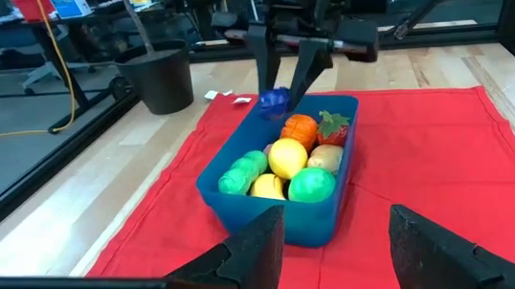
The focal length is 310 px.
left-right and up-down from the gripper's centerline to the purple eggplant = left by 42 mm / up by 8 mm
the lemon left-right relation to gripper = left
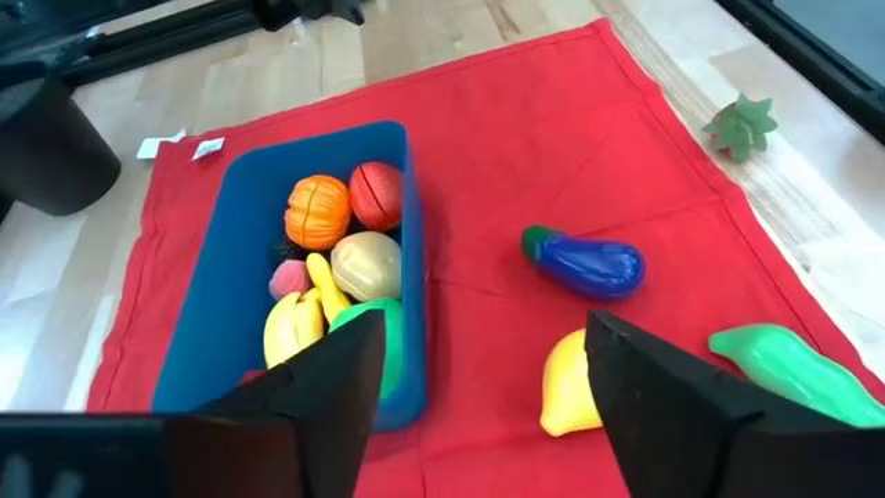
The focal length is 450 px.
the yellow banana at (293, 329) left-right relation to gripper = left
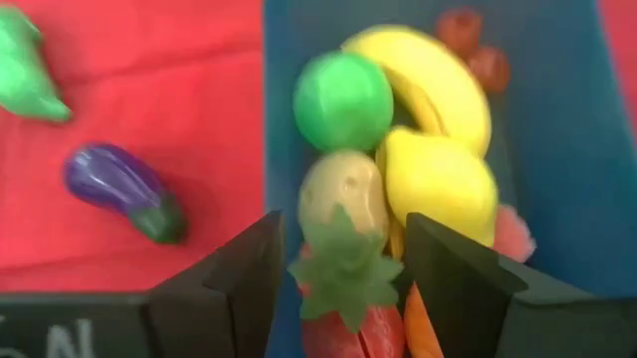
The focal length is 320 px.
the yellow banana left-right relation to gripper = right
